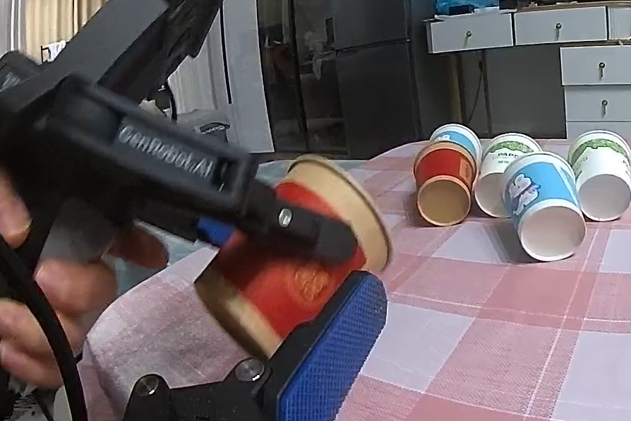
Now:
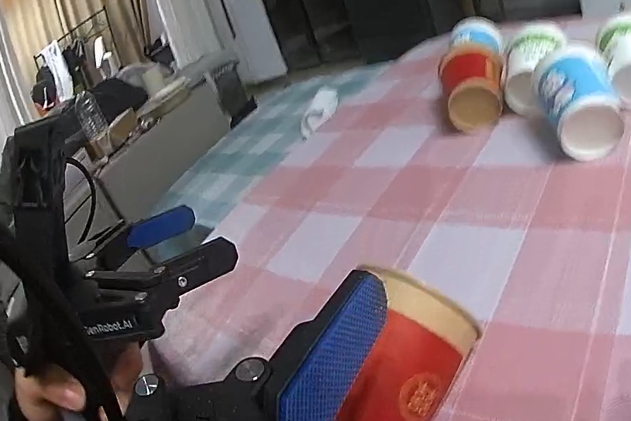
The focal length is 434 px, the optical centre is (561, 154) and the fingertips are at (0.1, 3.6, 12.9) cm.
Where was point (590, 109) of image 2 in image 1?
[552, 210]
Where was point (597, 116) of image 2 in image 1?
[559, 218]
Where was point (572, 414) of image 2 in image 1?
out of view
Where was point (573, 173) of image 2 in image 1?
[529, 272]
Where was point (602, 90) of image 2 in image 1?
[567, 195]
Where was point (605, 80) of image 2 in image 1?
[571, 187]
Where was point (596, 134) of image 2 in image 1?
[556, 237]
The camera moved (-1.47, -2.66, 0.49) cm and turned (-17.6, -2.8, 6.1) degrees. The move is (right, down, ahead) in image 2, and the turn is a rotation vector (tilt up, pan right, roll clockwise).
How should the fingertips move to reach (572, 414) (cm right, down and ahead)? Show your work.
Match in image 1: out of view, so can't triangulate
Estimated depth ≈ 19.0 cm
Right of the camera ≈ 0.5 cm
Down from the camera ≈ 13.1 cm
Offset = (right, down, depth) - fingertips = (0.5, 13.1, 19.0) - (0.1, 3.6, 12.9) = (0.4, 9.5, 6.1) cm
If I closed now, would that point be between the fingertips? no
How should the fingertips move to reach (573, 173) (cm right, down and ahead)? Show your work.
Match in image 1: (529, 272)
Lens distortion: too large to triangulate
Estimated depth ≈ 36.2 cm
Right of the camera = (x - centre x) * depth / focal length = (573 - 561) * 36.2 / 434 = 1.0 cm
Down from the camera = (y - centre y) * depth / focal length = (173 - 154) * 36.2 / 434 = 1.6 cm
Offset = (right, down, depth) - fingertips = (1.0, 1.6, 36.2) - (0.1, 3.6, 12.9) = (0.9, -2.0, 23.3) cm
If I closed now, would that point be between the fingertips? no
